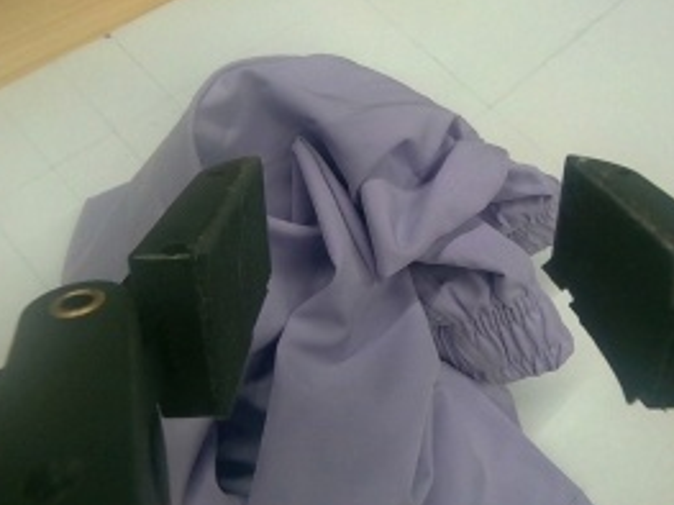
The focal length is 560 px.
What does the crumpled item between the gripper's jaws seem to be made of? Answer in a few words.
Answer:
Smooth woven fabric
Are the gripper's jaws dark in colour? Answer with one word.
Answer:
Yes
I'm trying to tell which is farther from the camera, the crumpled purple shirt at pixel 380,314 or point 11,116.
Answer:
It would be point 11,116.
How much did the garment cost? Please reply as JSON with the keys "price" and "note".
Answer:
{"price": null, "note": "The photo can't show what the garment cost."}
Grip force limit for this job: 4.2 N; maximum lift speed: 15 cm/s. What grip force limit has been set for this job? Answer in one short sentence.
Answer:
The grip force limit is 4.2 N.
